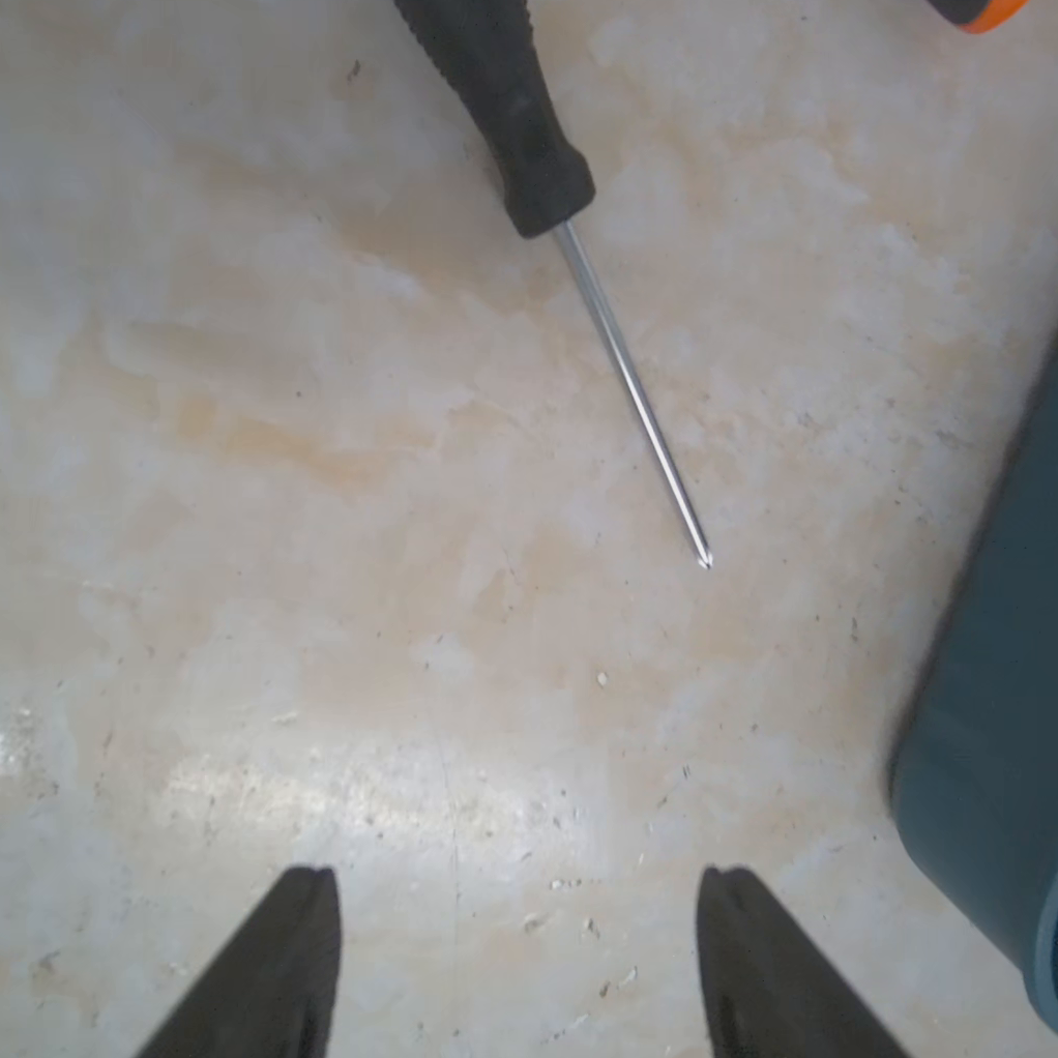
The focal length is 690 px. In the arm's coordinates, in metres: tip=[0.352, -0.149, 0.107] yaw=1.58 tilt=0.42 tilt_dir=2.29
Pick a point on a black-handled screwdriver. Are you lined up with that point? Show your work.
Black-handled screwdriver: pixel (463, 30)
Spot straight below the gripper: (383, 625)
Offset right in the picture ~ 0.018 m
Offset up in the picture ~ 0.127 m
Picture right, in the arm's axes = (cos(yaw), sin(yaw)) = (cos(1.58), sin(1.58)) = (-0.009, 1.000)
Picture up, in the arm's axes = (-sin(yaw), cos(yaw)) = (-1.000, -0.009)
Move = offset right * picture right + offset up * picture up = 0.018 * (-0.009, 1.000) + 0.127 * (-1.000, -0.009) = (-0.127, 0.017) m
Target = tip + move = (0.352, -0.149) + (-0.127, 0.017) = (0.225, -0.132) m
Length of the move = sqrt((-0.127)**2 + 0.017**2) = 0.128 m
Lined up (within 0.02 m)? 0.128 >= 0.02, so no
